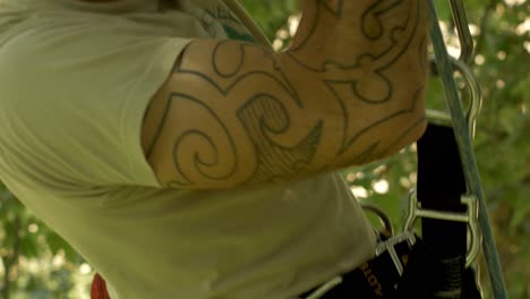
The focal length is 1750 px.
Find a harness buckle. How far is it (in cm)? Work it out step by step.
Position in the image: (451, 216)
Opposite edges: (409, 204), (481, 237)
Size in pixels = √((481 - 409)² + (237 - 204)²) = 79 px
Real size ≈ 7.4 cm
Distance = focal length · real size / size in pixels = 1750 · 7.4 / 79 = 163.9 cm
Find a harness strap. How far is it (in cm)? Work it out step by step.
Position in the image: (444, 199)
Opposite edges: (434, 125), (453, 291)
Size in pixels = √((453 - 434)² + (291 - 125)²) = 167 px
Real size ≈ 16.1 cm
Distance = focal length · real size / size in pixels = 1750 · 16.1 / 167 = 168.7 cm
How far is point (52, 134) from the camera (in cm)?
152.2
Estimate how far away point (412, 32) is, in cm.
148.4
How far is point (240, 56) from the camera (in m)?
1.50
